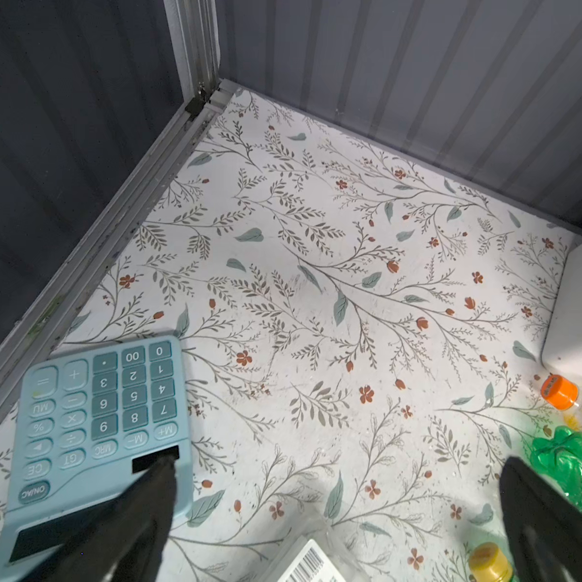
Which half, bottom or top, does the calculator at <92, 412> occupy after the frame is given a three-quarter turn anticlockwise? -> Top
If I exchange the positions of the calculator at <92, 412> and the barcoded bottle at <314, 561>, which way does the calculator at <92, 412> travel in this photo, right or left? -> Right
